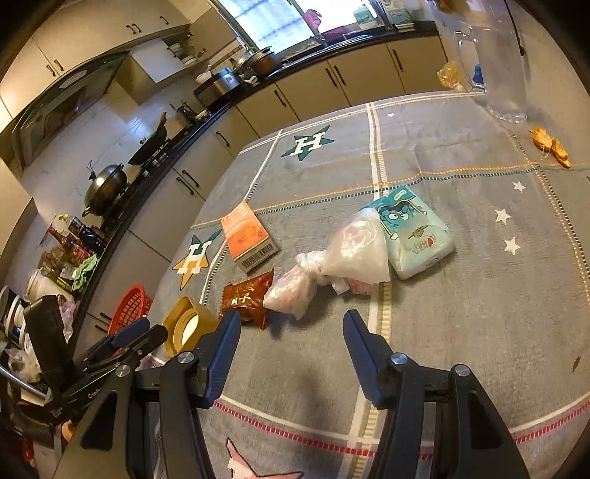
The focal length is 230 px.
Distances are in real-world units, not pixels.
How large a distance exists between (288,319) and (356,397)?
0.090 metres

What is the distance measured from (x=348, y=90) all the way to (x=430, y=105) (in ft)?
3.563

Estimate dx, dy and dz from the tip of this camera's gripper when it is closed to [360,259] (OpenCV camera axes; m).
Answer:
(0.044, -0.033, 0.014)

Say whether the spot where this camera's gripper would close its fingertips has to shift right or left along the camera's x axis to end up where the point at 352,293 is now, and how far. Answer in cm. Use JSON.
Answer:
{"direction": "right", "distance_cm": 4.9}

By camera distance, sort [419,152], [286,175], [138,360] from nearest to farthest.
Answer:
[138,360] → [419,152] → [286,175]

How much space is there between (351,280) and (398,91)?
1395 millimetres

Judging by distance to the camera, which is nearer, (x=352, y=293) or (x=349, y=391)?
(x=349, y=391)

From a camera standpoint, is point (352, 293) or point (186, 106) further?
point (186, 106)

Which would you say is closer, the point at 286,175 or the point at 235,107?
the point at 286,175

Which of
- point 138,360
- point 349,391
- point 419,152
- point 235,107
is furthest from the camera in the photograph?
point 235,107

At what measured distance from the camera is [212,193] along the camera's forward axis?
1.447 ft

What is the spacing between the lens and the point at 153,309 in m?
0.311

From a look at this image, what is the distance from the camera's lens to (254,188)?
0.363m

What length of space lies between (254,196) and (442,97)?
0.394m

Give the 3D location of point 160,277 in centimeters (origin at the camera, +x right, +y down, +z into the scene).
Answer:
(-58.6, 10.4, 89.0)

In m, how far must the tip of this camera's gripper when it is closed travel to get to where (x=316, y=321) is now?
0.056

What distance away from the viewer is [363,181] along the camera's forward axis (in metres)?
0.244

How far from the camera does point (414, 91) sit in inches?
36.24

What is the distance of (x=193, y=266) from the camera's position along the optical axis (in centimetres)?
32.0

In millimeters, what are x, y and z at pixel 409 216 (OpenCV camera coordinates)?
(94, -30, 160)

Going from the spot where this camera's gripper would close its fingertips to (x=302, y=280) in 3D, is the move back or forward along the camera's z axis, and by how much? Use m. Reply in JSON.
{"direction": "forward", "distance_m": 0.033}

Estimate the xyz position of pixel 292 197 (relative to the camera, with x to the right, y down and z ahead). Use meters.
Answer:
(0.002, -0.075, 0.294)

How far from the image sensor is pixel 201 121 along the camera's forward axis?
1.282m

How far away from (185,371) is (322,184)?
260 millimetres

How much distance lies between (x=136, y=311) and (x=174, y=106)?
1822 millimetres

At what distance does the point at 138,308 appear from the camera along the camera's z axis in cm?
43.9

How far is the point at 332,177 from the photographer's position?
0.277 meters
